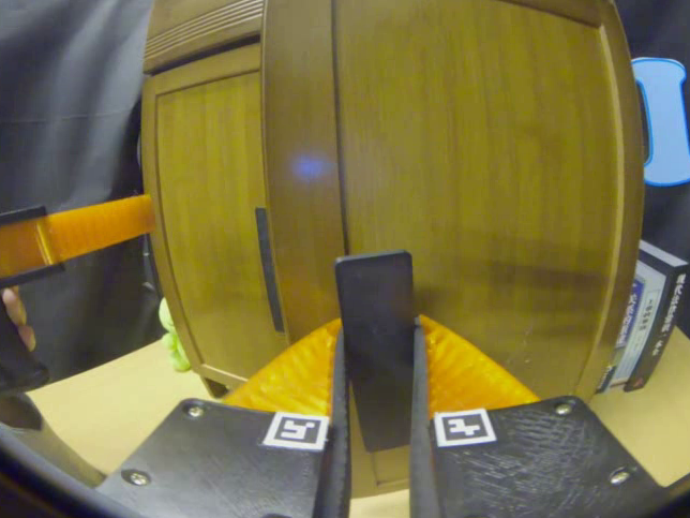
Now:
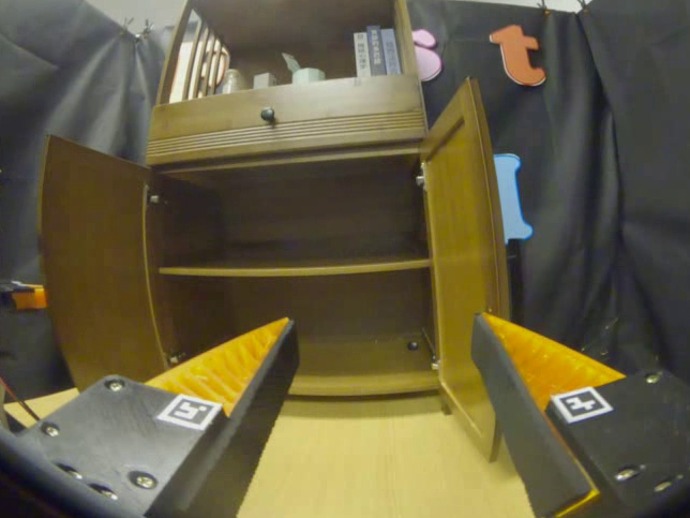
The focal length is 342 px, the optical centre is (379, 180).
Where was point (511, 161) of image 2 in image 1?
[674, 69]
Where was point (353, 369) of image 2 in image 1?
hidden
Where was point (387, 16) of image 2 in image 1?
out of view
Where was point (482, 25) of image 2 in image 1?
out of view
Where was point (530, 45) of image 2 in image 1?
out of view
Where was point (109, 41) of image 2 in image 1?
out of view
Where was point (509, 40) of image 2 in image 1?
out of view
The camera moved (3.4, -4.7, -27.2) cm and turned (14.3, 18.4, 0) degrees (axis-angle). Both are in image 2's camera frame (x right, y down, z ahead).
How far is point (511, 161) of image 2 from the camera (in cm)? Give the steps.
In image 1: (674, 69)
Lens distortion: too large to triangulate
Depth ≈ 97.7 cm
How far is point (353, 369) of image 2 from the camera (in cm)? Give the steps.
In image 1: hidden, so can't triangulate
Depth ≈ 59.2 cm
